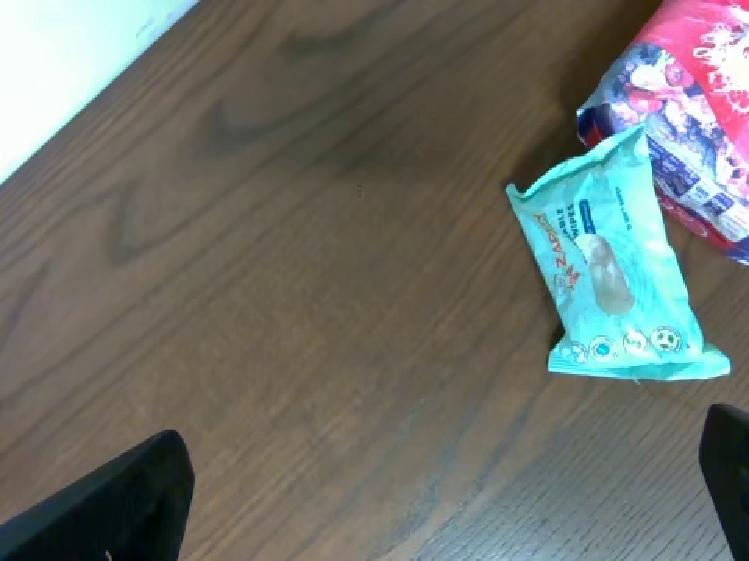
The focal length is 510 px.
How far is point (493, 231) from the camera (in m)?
0.295
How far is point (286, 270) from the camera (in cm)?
30.6
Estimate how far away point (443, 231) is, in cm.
29.8
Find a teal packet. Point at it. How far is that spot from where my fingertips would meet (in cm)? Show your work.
Where the fingertips would meet: pixel (429, 464), depth ≈ 9.5 cm
Teal packet: pixel (585, 211), depth ≈ 25.2 cm
Forward = object depth - fingertip depth = 25.2 - 9.5 = 15.7 cm
Right of the fingertips ≈ 7.7 cm
Down from the fingertips ≈ -6.8 cm
Distance = sqrt(forward^2 + right^2 + down^2) = sqrt(15.7^2 + 7.7^2 + (-6.8)^2) = 18.8 cm
